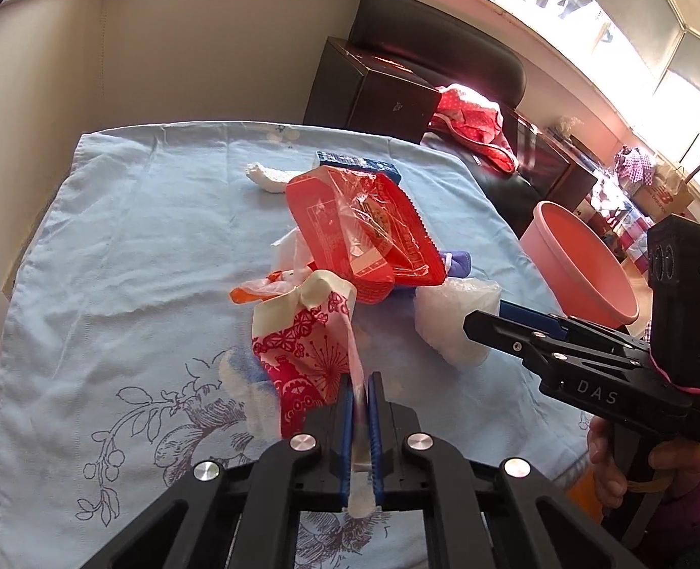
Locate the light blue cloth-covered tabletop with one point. [126, 265]
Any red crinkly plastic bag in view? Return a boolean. true
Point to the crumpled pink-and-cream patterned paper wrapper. [308, 351]
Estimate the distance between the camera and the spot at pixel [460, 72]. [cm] Roughly 98.0 cm.
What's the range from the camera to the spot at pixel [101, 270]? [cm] 17.3 cm from the camera.
